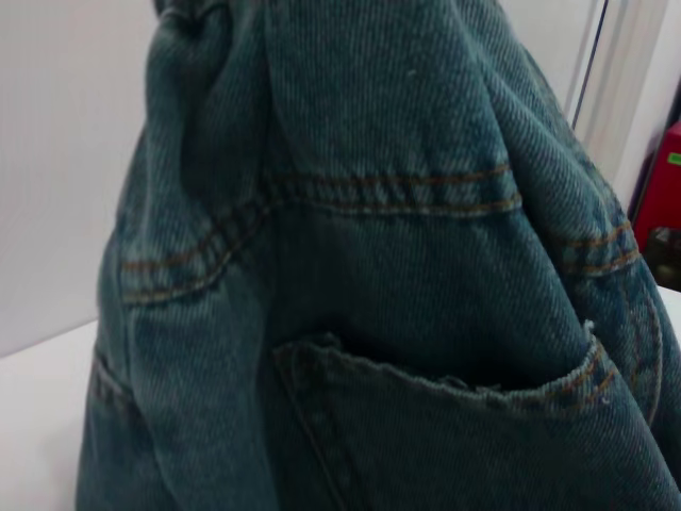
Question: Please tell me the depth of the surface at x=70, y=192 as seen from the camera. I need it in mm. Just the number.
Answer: 352

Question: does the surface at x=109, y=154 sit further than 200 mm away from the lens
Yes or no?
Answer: yes

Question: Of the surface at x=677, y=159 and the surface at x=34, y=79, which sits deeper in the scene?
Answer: surface at x=677, y=159

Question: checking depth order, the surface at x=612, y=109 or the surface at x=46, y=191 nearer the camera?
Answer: surface at x=46, y=191

